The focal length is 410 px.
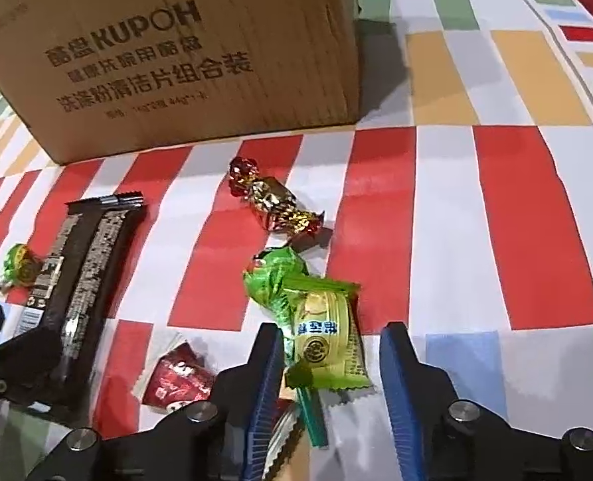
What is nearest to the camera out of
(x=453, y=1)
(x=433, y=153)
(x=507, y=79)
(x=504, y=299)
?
(x=504, y=299)

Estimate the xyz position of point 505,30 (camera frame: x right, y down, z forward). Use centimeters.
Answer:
(15.6, -15.9, 25.1)

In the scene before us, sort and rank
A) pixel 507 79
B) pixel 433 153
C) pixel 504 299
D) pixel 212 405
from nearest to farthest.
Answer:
1. pixel 212 405
2. pixel 504 299
3. pixel 433 153
4. pixel 507 79

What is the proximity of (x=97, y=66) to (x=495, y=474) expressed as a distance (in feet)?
0.809

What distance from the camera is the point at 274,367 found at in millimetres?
98

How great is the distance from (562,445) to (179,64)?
0.221 m

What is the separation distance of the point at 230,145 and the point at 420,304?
0.146m

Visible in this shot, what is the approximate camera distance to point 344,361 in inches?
5.51

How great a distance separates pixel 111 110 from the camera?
0.228 m

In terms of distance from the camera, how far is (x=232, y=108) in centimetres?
22.2

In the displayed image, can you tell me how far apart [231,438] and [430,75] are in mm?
238

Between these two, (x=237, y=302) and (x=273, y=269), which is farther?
(x=237, y=302)

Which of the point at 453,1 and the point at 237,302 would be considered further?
the point at 453,1

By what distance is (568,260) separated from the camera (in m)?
0.147

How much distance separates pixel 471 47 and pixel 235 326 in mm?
238

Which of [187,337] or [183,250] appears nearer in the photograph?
[187,337]

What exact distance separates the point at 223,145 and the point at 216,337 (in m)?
0.121

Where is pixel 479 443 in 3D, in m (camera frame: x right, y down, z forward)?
(0.033, 0.038, 0.064)

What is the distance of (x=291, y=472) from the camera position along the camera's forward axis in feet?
0.430

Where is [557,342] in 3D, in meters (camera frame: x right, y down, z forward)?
(0.099, 0.041, 0.130)

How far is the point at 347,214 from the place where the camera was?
189 mm

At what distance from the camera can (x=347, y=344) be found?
0.467ft

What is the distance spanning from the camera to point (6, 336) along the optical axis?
200 mm
